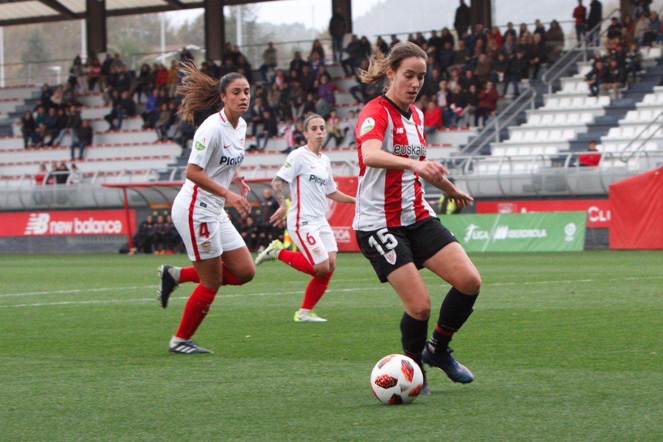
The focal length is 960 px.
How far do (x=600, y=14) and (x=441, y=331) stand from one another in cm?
2826

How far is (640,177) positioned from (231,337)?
1635cm

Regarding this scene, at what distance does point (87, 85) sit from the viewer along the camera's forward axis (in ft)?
131

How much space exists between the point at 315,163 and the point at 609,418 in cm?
630

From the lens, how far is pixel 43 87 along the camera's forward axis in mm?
39406

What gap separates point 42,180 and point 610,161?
719 inches

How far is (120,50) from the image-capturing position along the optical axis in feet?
142

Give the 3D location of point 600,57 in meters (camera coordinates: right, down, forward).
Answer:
(8.09, -4.92, 28.92)

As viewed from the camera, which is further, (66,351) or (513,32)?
(513,32)

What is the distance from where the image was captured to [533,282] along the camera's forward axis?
1381 cm

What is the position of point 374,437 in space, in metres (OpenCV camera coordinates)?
(0.19, 0.94, 4.19)

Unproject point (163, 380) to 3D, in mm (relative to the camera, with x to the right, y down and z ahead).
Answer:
(-1030, 979, 5891)

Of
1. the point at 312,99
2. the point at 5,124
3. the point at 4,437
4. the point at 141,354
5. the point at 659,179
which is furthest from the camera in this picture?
the point at 5,124

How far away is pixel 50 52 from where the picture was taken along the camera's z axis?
1715 inches

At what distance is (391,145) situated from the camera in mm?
5430

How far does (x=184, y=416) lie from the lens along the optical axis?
4734 mm

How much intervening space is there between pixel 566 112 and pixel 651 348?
23470 mm

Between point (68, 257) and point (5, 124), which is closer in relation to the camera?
point (68, 257)

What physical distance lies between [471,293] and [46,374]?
281cm

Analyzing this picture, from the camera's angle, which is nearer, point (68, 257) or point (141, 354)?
point (141, 354)

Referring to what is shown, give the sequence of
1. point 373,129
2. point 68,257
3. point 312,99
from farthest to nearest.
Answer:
1. point 312,99
2. point 68,257
3. point 373,129

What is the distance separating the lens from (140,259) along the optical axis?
82.5 ft

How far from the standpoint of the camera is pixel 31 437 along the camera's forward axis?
14.2 ft
